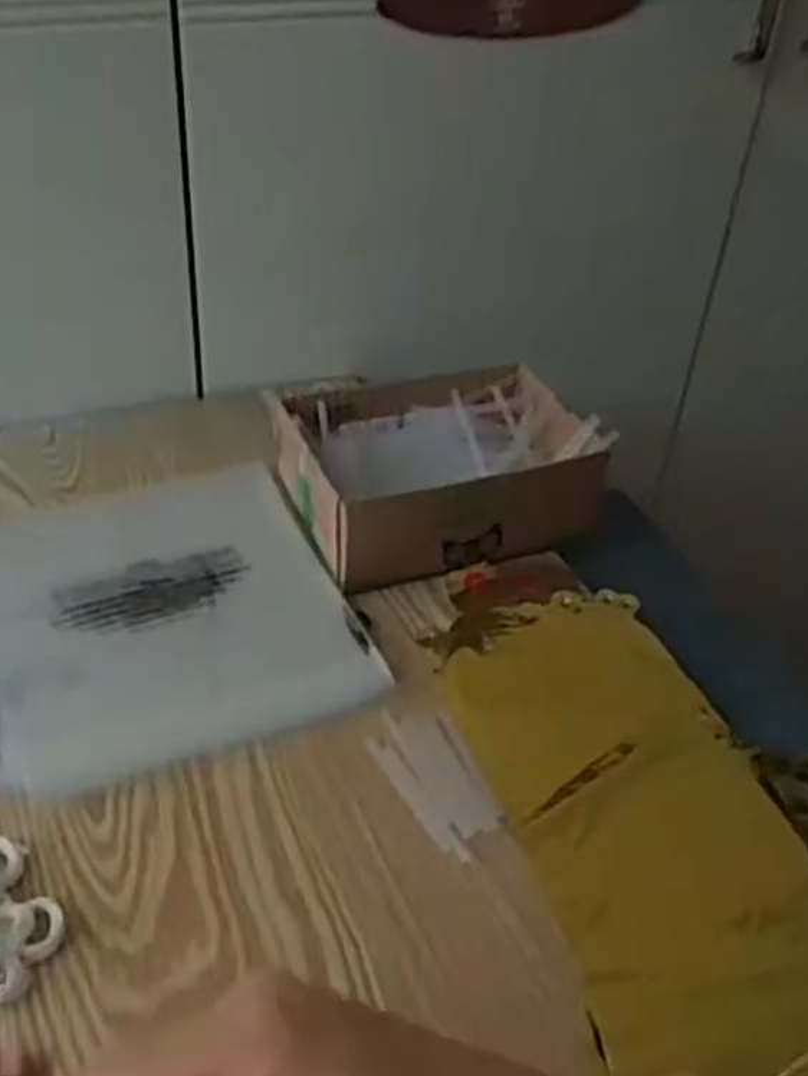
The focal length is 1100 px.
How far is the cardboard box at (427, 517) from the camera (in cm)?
70.5
